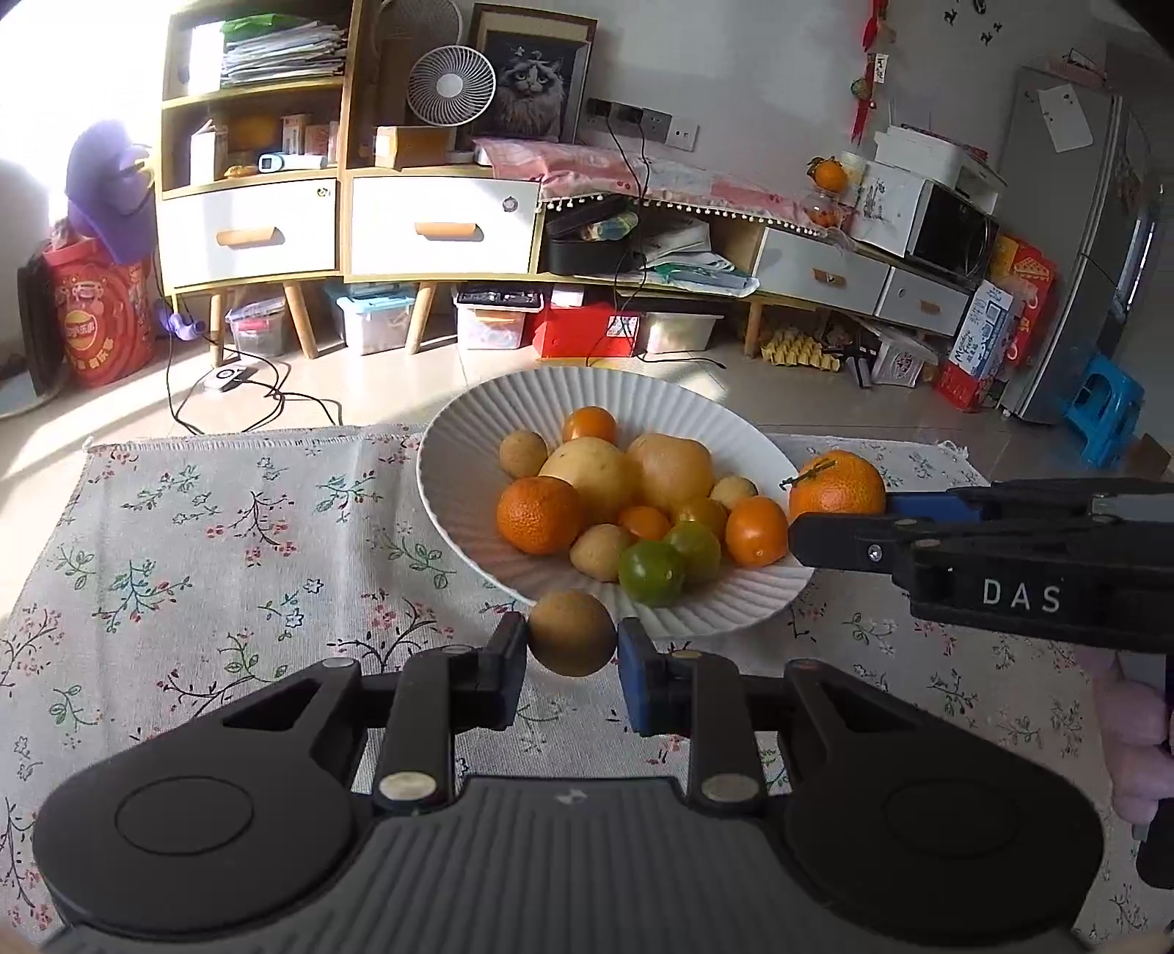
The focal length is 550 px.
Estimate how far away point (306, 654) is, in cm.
20.0
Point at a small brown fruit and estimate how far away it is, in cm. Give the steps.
Position in the image: (573, 633)
Edges: (572, 589), (572, 676)
Size in pixels = 676 - 589 = 87 px
Actual size ≈ 2.4 cm
Depth = focal length · actual size / size in pixels = 550 · 2.4 / 87 = 15.2 cm
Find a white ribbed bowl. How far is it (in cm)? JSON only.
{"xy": [470, 426], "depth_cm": 29.2}
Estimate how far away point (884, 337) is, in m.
1.383
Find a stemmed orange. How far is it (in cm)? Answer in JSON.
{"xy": [837, 486], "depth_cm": 16.7}
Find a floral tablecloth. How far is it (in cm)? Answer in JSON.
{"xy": [221, 529], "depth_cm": 23.8}
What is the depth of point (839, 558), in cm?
14.9
